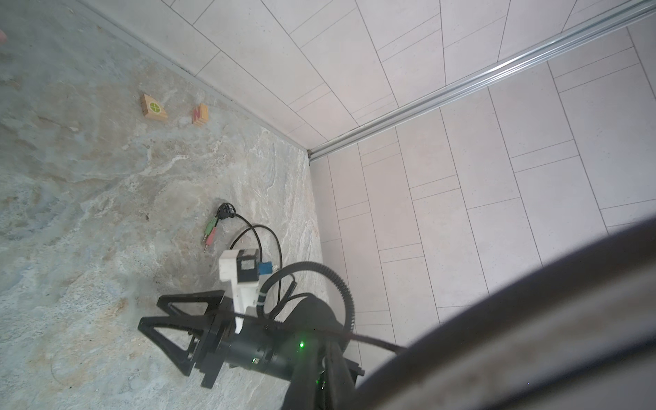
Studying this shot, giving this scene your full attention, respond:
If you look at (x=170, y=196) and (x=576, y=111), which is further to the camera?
(x=576, y=111)

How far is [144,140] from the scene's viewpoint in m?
0.360

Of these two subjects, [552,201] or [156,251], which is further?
[552,201]

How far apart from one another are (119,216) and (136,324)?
138mm

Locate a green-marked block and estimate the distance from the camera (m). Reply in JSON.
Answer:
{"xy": [154, 109], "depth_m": 0.374}

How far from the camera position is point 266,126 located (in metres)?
0.665

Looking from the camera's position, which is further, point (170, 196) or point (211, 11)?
point (211, 11)

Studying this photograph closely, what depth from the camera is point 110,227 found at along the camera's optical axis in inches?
11.49

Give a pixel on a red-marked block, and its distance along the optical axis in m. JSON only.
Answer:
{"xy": [200, 114], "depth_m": 0.438}

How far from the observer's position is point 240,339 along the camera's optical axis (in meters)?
0.275

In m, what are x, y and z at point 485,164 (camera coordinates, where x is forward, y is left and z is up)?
(0.656, -0.424, 0.098)

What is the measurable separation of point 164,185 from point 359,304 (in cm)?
64.0

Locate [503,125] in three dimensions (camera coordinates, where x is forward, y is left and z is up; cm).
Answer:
(64.9, -46.2, 19.4)

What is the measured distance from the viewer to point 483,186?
25.63 inches

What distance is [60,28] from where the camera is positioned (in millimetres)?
305

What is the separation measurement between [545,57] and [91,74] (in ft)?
3.050

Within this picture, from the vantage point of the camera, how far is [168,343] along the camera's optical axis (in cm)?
25.5

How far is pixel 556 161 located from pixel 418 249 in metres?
0.373

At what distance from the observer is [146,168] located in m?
0.353
